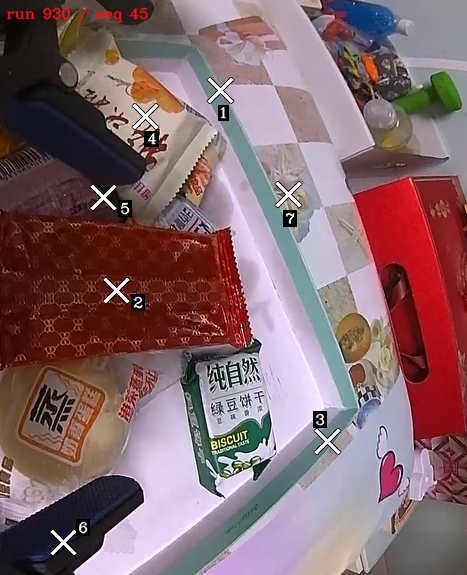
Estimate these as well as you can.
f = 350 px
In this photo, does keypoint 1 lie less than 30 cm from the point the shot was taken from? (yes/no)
Yes

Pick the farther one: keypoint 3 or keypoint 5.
Keypoint 3

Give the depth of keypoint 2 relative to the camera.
13.4 cm

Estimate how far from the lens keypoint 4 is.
14.4 cm

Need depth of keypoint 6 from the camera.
5.8 cm

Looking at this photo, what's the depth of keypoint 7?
27.4 cm

